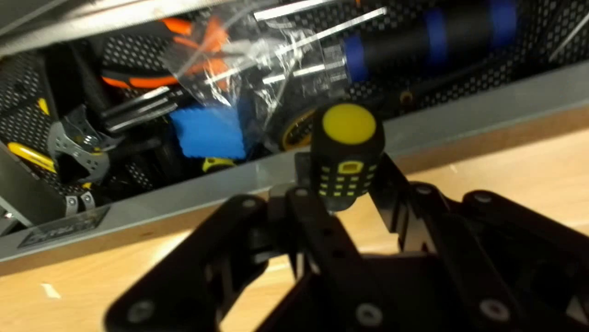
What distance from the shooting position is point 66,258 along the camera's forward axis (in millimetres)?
279

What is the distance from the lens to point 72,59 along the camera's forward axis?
0.289 metres

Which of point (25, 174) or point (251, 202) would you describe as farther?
point (25, 174)

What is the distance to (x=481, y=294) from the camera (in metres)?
0.073

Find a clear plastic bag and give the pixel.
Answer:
(280, 65)

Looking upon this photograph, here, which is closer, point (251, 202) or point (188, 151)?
point (251, 202)

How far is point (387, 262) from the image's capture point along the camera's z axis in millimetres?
93

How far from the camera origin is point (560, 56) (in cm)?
33.7

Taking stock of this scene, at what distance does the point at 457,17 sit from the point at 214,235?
295mm

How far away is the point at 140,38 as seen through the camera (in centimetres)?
29.3

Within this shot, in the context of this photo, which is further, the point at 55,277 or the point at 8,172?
the point at 8,172

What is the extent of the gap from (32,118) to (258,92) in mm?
232

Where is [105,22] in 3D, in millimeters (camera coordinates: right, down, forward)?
(-149, -113, 264)

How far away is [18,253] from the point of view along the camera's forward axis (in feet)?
1.017

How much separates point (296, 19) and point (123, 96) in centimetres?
17.5

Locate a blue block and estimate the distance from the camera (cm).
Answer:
(209, 131), 31.5 cm

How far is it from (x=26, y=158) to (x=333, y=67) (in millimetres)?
341

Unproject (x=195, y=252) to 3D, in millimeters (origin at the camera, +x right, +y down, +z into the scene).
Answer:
(-28, 24, 95)

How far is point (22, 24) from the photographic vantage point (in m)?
0.258
